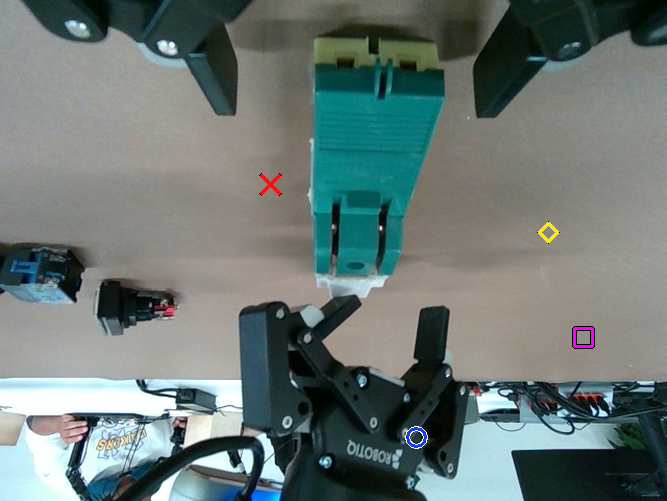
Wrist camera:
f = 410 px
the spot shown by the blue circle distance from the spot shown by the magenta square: 0.343 m
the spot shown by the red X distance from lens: 0.218 m
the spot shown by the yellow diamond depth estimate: 0.259 m
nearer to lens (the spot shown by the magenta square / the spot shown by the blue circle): The spot shown by the blue circle
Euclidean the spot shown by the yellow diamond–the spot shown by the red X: 0.179 m
